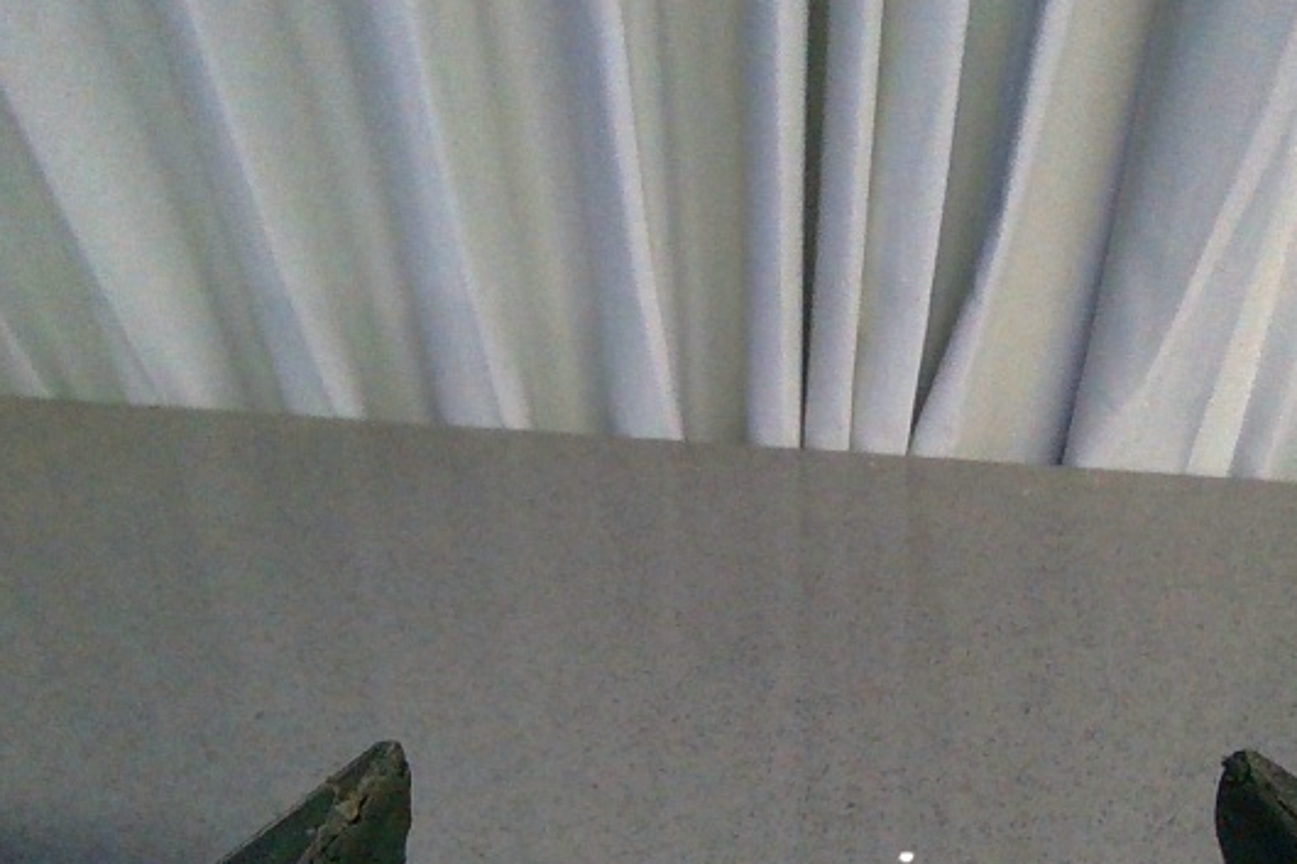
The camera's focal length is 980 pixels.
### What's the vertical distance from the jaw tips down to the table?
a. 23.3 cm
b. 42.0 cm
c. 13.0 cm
a

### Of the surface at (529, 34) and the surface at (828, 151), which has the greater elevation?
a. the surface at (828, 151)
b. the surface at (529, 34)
b

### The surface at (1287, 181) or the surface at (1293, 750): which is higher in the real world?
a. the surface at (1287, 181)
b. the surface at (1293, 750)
a

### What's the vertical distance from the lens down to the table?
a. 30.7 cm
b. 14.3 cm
a

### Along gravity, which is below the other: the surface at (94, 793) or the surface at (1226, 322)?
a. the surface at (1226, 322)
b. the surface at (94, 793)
b

